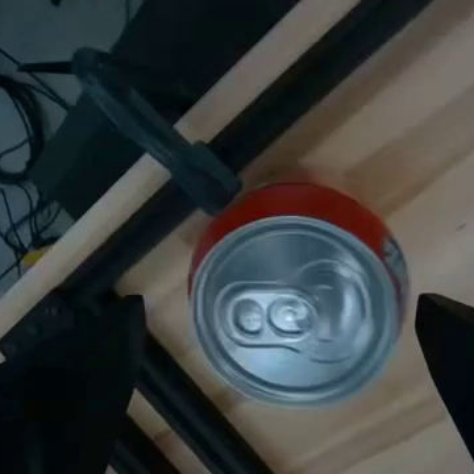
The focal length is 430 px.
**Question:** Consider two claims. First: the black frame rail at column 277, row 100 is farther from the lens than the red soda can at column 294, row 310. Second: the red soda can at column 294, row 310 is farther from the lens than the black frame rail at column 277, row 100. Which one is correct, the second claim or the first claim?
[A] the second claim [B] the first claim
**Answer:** [B]

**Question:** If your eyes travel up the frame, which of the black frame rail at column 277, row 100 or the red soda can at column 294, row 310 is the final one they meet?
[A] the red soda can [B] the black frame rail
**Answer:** [B]

